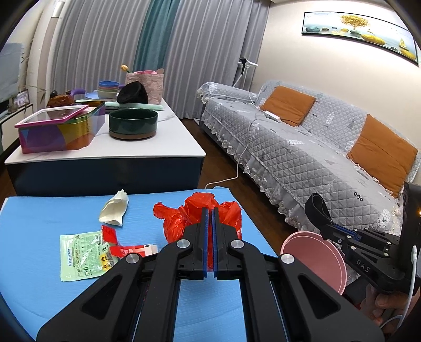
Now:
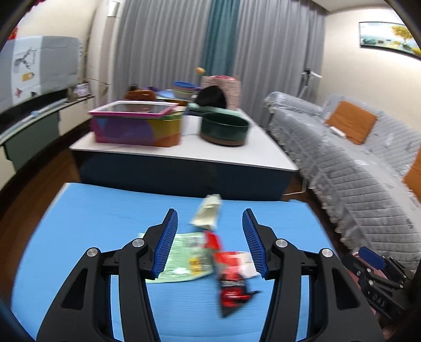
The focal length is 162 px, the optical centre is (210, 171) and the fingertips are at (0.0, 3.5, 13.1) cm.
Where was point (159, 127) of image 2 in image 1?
[68, 130]
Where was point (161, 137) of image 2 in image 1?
[71, 140]
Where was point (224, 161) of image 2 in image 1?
[129, 155]
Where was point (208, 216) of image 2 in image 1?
[115, 211]
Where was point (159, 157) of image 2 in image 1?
[70, 160]
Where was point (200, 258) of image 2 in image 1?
[106, 254]
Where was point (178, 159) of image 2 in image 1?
[87, 159]
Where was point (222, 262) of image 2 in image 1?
[117, 256]
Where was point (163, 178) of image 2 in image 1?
[78, 180]
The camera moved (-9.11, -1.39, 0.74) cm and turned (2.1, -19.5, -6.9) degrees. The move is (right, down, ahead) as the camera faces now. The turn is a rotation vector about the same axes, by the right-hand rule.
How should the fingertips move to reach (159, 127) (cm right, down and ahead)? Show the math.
Match in image 1: (68, 130)
Lens distortion: too large to triangulate
Estimated depth: about 33.5 cm
Right of the camera: about -11.3 cm
Down from the camera: about -9.7 cm
From the fingertips = (right, down, depth) - fingertips = (-11.3, -9.7, 33.5) - (0.0, 3.5, 13.1) = (-11.3, -13.2, 20.4) cm
Would the fingertips close on that exact spot? no
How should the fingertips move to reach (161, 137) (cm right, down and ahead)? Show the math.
Match in image 1: (71, 140)
Lens distortion: too large to triangulate
Estimated depth: about 34.9 cm
Right of the camera: about -11.1 cm
Down from the camera: about -7.6 cm
From the fingertips = (right, down, depth) - fingertips = (-11.1, -7.6, 34.9) - (0.0, 3.5, 13.1) = (-11.1, -11.1, 21.8) cm
Would the fingertips close on that exact spot? no
